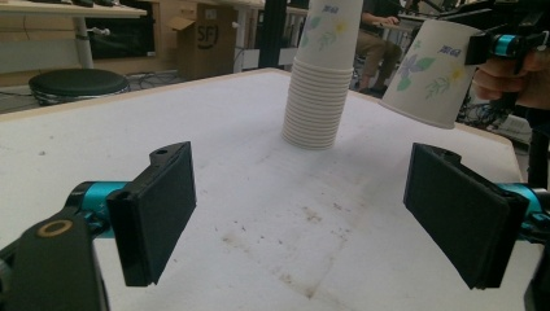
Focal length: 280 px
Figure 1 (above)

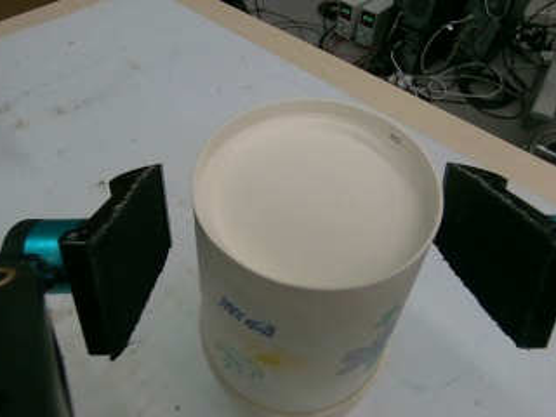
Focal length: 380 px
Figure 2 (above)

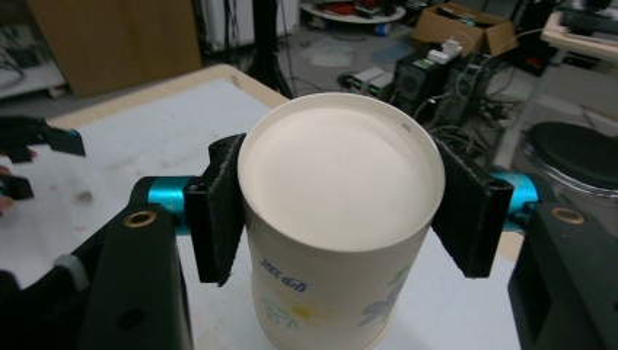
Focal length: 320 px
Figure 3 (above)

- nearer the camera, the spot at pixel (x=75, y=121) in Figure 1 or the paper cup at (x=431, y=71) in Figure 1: paper cup at (x=431, y=71) in Figure 1
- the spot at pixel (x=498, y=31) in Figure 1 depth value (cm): 22.5
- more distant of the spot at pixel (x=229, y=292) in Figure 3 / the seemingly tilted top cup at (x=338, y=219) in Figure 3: spot at pixel (x=229, y=292) in Figure 3
